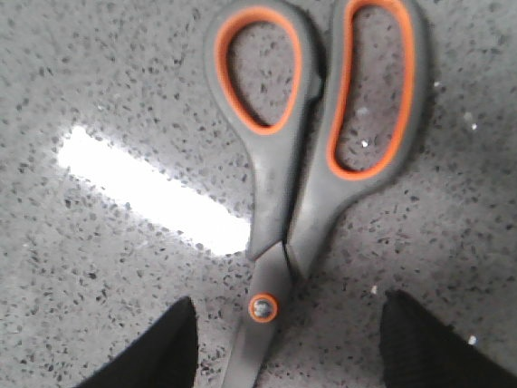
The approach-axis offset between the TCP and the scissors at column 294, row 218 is 1.9 in.
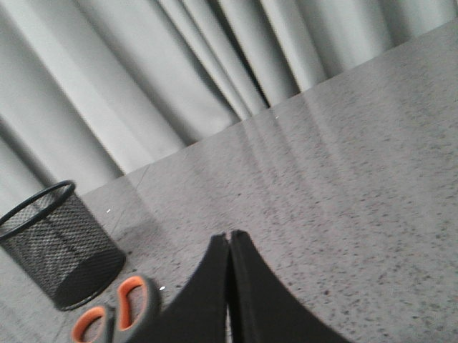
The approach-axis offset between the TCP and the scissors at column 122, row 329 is 4.1 in.
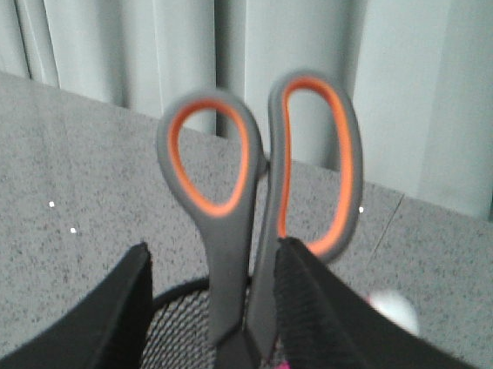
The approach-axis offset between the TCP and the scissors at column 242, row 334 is 0.9 in.
